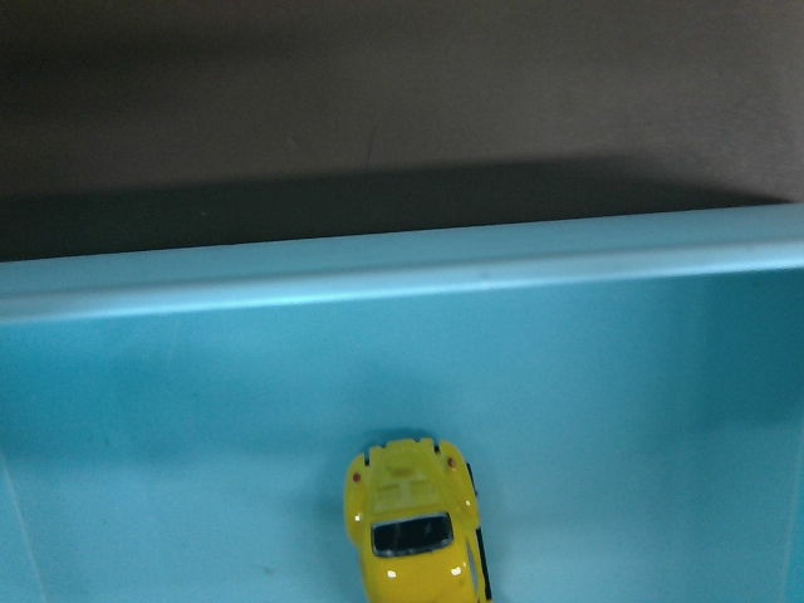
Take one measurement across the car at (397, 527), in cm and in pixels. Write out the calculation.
True size ≈ 4.7 cm
Edge pixels: (348, 535), (478, 515)
Size in the image = √((478 - 348)² + (535 - 515)²) = 132 px
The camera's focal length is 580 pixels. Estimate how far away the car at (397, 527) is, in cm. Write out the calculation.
Distance = focal length · true size / size in the image = 580 · 4.7 / 132 = 20.7 cm
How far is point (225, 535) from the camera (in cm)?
24.1
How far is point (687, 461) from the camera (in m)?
0.238
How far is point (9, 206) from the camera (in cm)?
20.9
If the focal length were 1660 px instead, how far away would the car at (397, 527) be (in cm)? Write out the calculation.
Distance = focal length · true size / size in the image = 1660 · 4.7 / 132 = 59.1 cm
